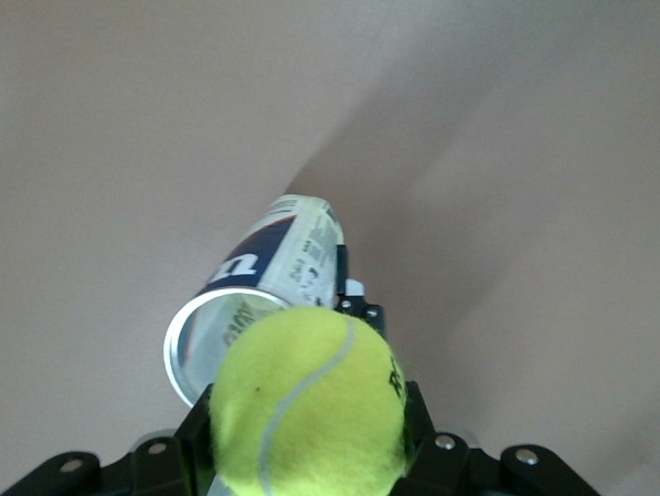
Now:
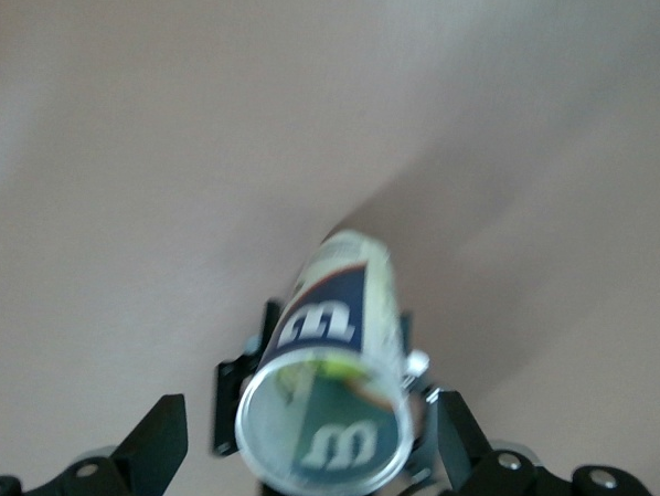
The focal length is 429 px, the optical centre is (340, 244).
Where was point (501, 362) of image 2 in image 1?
[459, 300]
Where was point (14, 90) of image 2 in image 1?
out of view
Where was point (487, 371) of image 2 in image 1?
[447, 310]
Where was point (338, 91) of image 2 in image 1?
[271, 61]
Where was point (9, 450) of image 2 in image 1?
[17, 439]
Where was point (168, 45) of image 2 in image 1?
[108, 37]
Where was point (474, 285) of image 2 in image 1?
[423, 230]
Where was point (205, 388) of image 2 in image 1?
hidden
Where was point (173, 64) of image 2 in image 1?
[116, 54]
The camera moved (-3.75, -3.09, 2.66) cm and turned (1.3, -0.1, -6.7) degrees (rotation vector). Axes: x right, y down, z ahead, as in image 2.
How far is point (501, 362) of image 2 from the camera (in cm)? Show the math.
Same point in image 1: (459, 300)
Lens distortion: small
With the camera's turn undone = (459, 300) rotated by (-1.3, 0.1, 6.7) degrees = (452, 324)
Parallax in x = 452 − 501 = -49 px
Pixels from centre = 452 − 340 = 112 px
Depth = (focal length × move right − pixels from centre × move ahead) ÷ parallax = (429 × (-3.75) − 112 × 2.66) ÷ (-49) = (-1608.75 − 297.92) ÷ (-49) = -1906.67 ÷ (-49) = 38.9 cm
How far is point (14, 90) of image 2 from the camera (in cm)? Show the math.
Same point in image 1: out of view, so can't triangulate
Depth ≈ 34.9 cm
